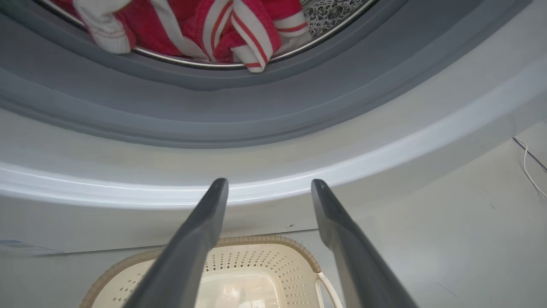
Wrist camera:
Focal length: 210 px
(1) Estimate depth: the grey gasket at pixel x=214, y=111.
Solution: 13.6 centimetres
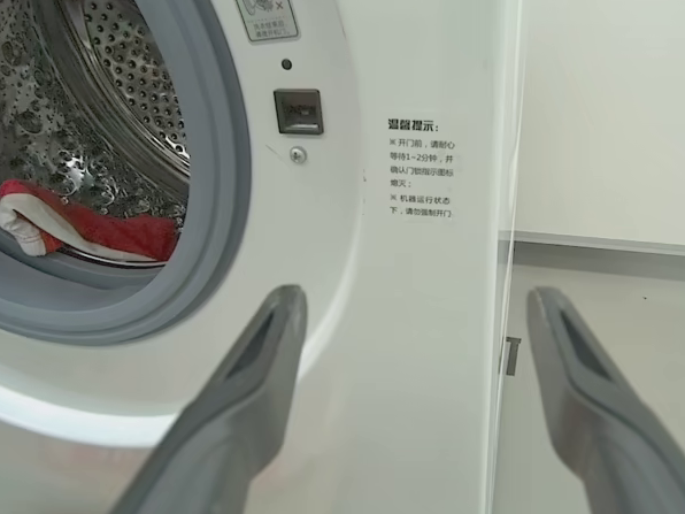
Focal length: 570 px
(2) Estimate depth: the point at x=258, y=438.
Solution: 8.8 centimetres
